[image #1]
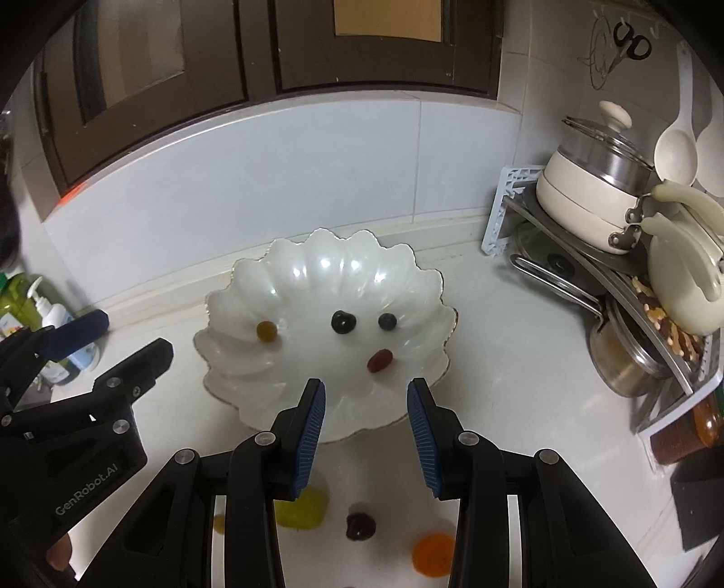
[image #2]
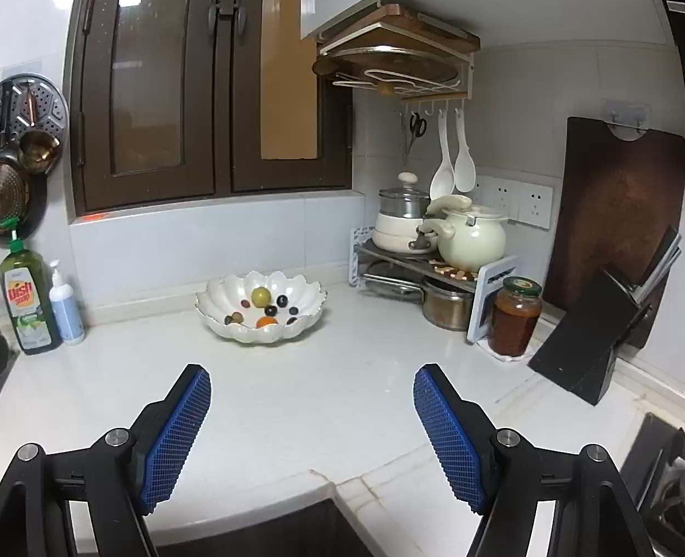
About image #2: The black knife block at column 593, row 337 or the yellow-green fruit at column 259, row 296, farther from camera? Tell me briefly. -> Probably the yellow-green fruit.
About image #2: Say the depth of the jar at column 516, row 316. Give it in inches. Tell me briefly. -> The camera is 23.2 inches from the jar at column 516, row 316.
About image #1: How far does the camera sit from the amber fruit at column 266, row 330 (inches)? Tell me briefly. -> Estimated at 12.7 inches.
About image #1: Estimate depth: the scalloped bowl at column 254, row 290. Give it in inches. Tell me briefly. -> About 13.9 inches from the camera.
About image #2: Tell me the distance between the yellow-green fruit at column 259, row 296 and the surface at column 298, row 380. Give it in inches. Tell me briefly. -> Straight line: 11.1 inches.
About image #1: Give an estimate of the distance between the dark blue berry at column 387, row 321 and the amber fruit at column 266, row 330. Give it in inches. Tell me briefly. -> Close to 5.8 inches.
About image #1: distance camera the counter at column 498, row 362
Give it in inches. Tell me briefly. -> The depth is 12.5 inches.
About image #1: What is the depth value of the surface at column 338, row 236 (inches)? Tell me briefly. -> It's roughly 16.0 inches from the lens.
